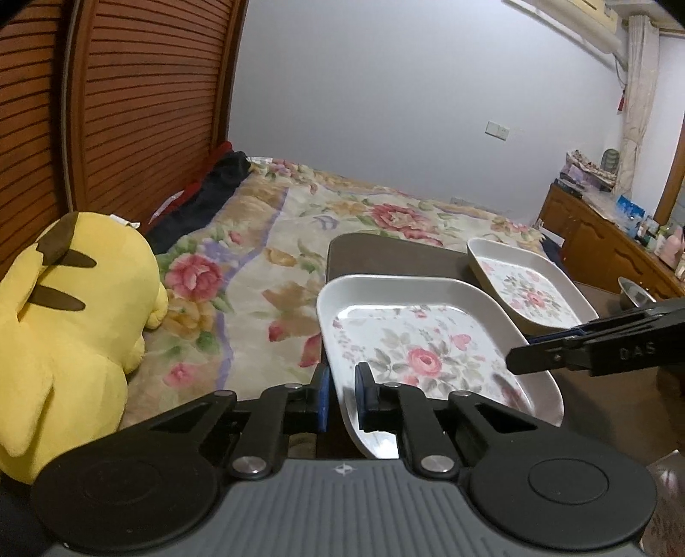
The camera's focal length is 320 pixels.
Question: So is the point at (196, 277) further from the camera than 20 centimetres, would you say?
Answer: Yes

Question: Checking: how far is the point at (521, 70) from my camera right now? Round it.
Answer: 145 centimetres

Question: What is the distance between the camera and the point at (126, 91)? Round it.
Answer: 40 centimetres

Question: How far is the point at (521, 70) from the point at (193, 286)? Round it.
Answer: 225 centimetres

Question: Next: the point at (277, 255) or the point at (174, 231), which is closer to the camera?
Answer: The point at (174, 231)

Question: Depth to the point at (193, 286), please. Round it.
Answer: 52 centimetres

Question: What is the distance between the point at (196, 277) and the point at (558, 228), measured point to point? Round it.
Answer: 222 centimetres

Question: I'd like to know the distance between the point at (277, 255) and the point at (126, 91). Round it.
Answer: 51 centimetres

